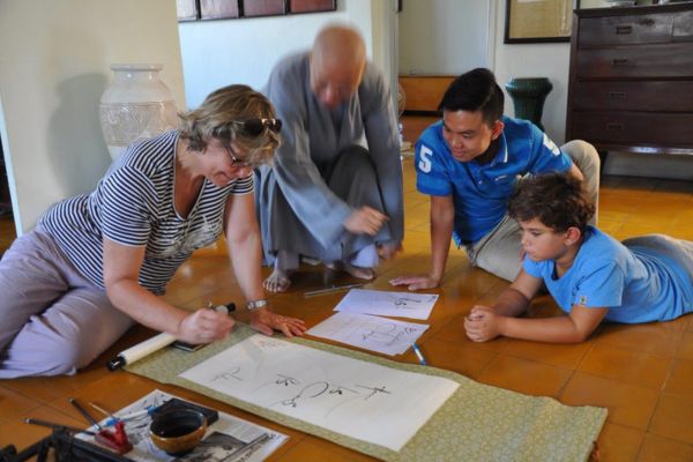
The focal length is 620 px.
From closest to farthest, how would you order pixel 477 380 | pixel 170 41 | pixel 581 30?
pixel 477 380 < pixel 170 41 < pixel 581 30

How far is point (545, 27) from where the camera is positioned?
4.09 meters

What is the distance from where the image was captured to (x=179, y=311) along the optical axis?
143 centimetres

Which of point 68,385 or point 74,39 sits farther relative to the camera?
point 74,39

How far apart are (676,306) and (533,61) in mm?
2764

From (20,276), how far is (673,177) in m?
3.71

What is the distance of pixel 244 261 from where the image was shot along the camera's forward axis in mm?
1807

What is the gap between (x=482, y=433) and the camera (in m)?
1.26

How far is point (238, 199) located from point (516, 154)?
0.92m

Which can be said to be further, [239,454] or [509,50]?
[509,50]

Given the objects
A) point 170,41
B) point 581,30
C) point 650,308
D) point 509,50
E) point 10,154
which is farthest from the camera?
point 509,50

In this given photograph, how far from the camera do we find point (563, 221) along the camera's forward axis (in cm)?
160

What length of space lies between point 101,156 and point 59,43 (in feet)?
1.53

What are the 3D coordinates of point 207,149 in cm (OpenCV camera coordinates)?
(-31, -18, 138)

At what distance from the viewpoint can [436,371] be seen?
59.9 inches

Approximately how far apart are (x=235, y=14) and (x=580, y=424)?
4914 mm

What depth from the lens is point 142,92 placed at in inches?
96.1

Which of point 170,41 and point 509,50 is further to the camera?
point 509,50

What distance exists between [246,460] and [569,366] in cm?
85

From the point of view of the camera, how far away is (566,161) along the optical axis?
2.12 metres

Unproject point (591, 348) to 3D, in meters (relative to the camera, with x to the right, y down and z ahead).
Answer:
(0.67, 0.32, 1.69)

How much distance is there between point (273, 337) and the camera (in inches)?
68.4

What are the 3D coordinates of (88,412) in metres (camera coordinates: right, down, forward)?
(-0.58, 0.41, 1.41)
